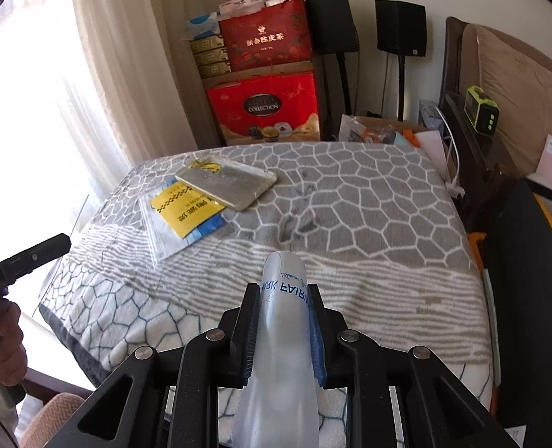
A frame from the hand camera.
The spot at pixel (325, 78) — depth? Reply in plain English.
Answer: 83.2 cm, roughly.
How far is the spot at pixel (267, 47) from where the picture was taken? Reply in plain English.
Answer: The camera is 59.2 cm from the spot at pixel (267, 47).
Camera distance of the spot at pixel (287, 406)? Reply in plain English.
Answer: About 6.4 cm from the camera.
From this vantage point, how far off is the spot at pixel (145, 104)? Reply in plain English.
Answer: Around 53.9 cm.
